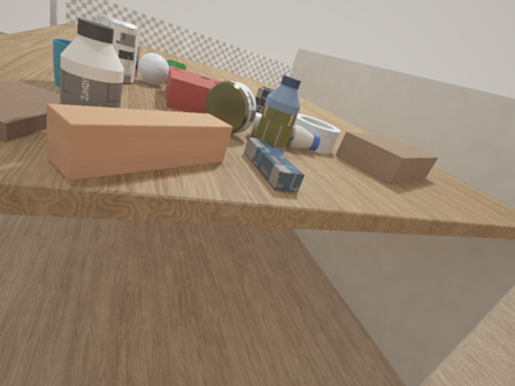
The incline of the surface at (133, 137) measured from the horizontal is 90 deg.
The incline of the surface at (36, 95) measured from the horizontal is 0 deg.
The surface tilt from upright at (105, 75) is 0 deg.
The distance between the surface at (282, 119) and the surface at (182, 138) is 7.6in.
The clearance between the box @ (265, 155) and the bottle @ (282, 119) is 0.7in.
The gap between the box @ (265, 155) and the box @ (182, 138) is 1.9in.
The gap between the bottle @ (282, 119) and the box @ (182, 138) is 4.2in.
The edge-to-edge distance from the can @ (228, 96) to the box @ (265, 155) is 1.9in.
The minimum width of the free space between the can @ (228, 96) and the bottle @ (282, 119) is 0.4in.
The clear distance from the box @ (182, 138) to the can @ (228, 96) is 3.7in.
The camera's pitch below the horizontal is 25 deg.
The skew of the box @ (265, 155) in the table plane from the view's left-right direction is 68 deg.
